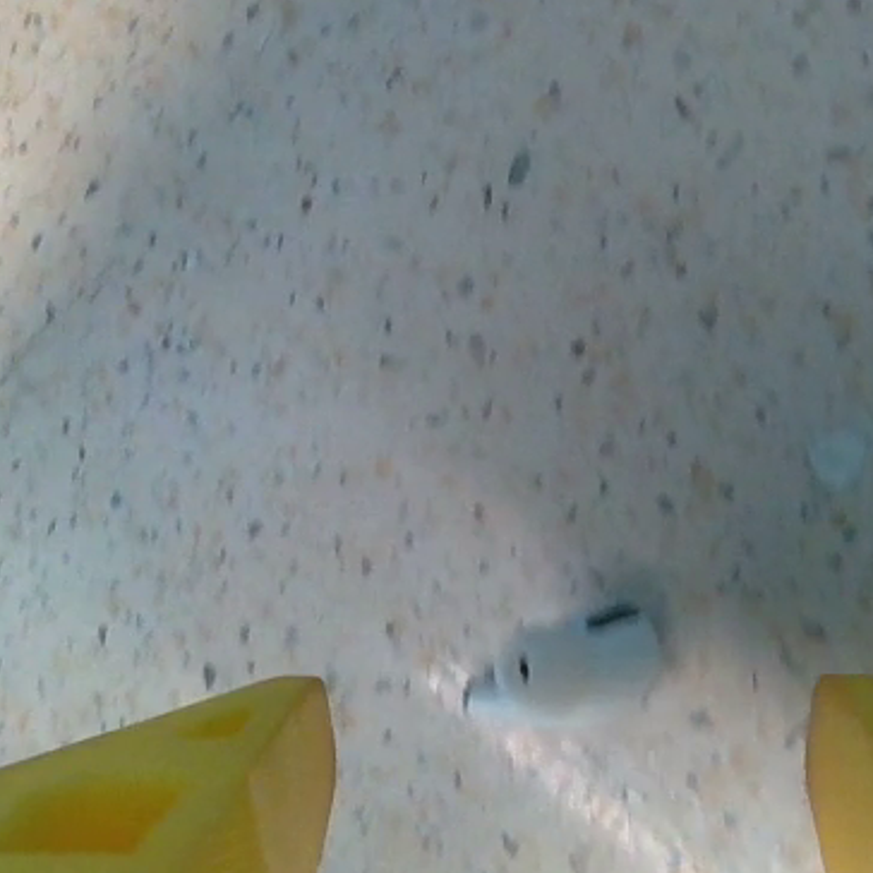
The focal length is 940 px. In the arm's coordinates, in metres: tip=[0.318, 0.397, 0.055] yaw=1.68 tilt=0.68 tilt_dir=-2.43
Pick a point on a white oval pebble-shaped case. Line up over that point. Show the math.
White oval pebble-shaped case: pixel (591, 667)
Going straight down, the gripper lands at: (692, 646)
Gap right in the image ≈ -0.011 m
Gap up in the image ≈ -0.003 m
Image right, in the arm's axes = (cos(yaw), sin(yaw)) = (cos(1.68), sin(1.68)) = (-0.109, 0.994)
Image up, in the arm's axes = (-sin(yaw), cos(yaw)) = (-0.994, -0.109)
Move = gap right * image right + gap up * image up = -0.011 * (-0.109, 0.994) + (-0.003) * (-0.994, -0.109) = (0.004, -0.011) m
Goal = tip + move = (0.318, 0.397) + (0.004, -0.011) = (0.322, 0.386) m
Length of the move = sqrt(0.004^2 + (-0.011)^2) = 0.012 m
Lined up before moving (within 0.02 m)? 0.012 < 0.02, so yes
